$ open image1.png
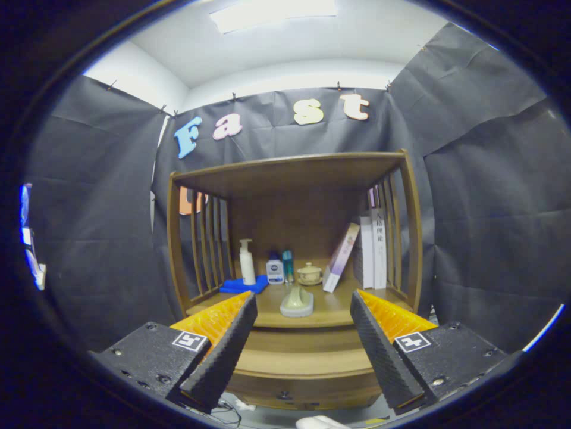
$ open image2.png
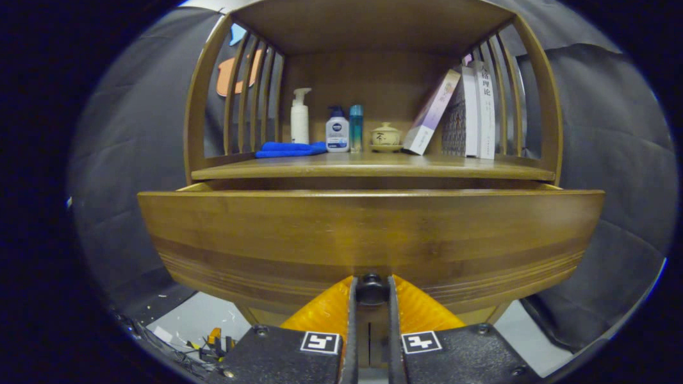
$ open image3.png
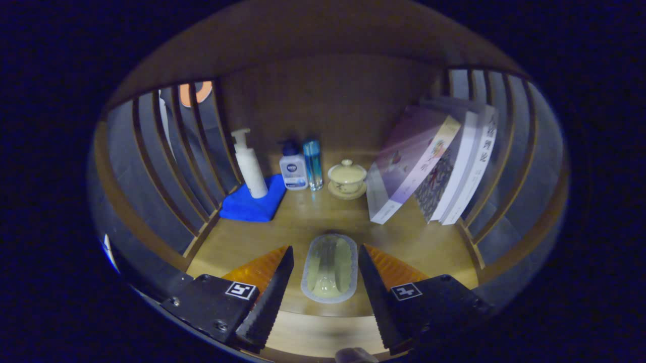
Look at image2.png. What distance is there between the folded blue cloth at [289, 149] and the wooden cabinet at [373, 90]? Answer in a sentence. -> The folded blue cloth at [289, 149] and the wooden cabinet at [373, 90] sit about 0.296 m from each other.
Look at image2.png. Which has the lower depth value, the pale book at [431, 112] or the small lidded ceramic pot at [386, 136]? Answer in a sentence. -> Between the pale book at [431, 112] and the small lidded ceramic pot at [386, 136], the one more in the foreground is the pale book.
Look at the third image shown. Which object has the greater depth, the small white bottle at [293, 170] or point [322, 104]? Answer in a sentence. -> Comparing how far the small white bottle at [293, 170] and point [322, 104] are from the camera, the farther is the small white bottle at [293, 170].
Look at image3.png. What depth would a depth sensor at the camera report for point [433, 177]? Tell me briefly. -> The camera is separated from point [433, 177] by 0.252 m.
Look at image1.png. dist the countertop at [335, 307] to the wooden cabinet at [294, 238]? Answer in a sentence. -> The estimated distance from the wooden cabinet at [294, 238] to the countertop at [335, 307] is 0.337 m.
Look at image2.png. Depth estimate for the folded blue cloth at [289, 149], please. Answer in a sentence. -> Seen from the camera, the folded blue cloth at [289, 149] lies at a depth of 0.428 m.
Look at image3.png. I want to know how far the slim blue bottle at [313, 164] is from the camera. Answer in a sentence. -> The camera is separated from the slim blue bottle at [313, 164] by 0.342 m.
